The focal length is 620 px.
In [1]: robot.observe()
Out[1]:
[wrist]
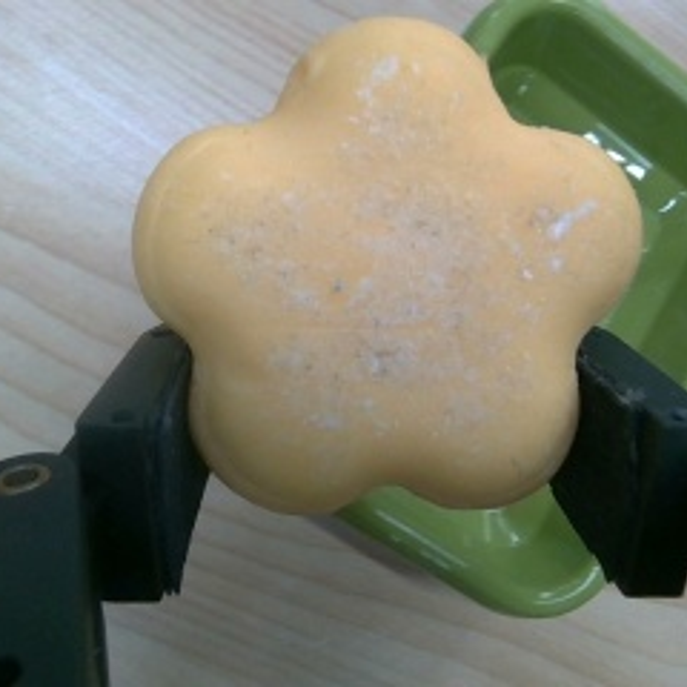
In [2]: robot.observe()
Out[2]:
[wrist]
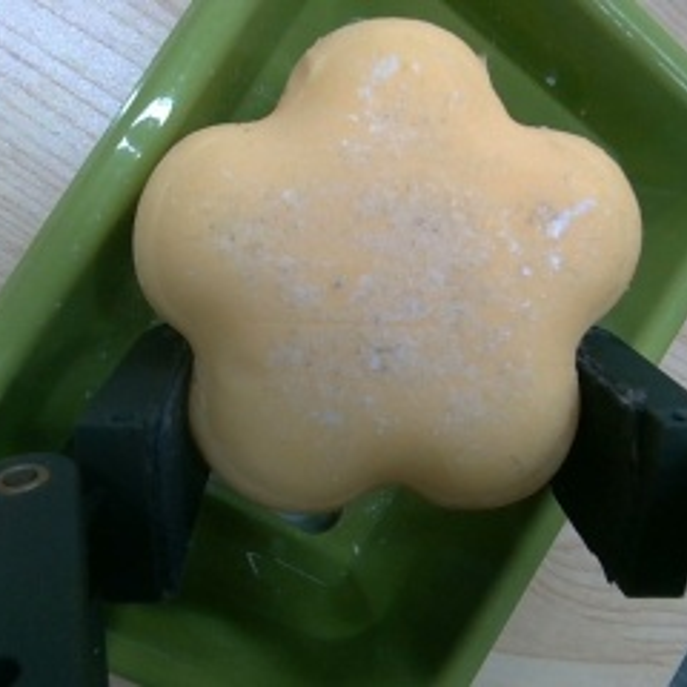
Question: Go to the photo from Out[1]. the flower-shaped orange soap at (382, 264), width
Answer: 6.2 cm

